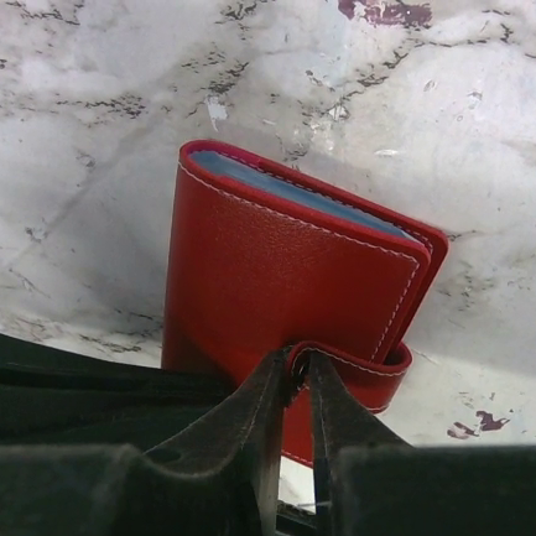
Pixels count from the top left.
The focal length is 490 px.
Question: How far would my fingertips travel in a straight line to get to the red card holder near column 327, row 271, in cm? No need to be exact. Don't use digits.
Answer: Four centimetres

